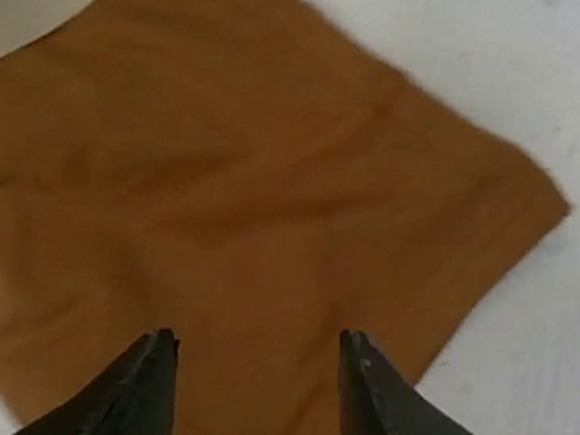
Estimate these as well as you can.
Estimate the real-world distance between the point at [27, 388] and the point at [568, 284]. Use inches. 7.1 inches
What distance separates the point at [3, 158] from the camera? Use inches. 10.7 inches
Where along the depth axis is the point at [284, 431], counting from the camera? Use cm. 26.3 centimeters
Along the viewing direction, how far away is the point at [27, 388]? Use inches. 10.7 inches
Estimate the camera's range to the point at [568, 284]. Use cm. 25.8 centimeters
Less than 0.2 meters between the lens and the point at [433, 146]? No
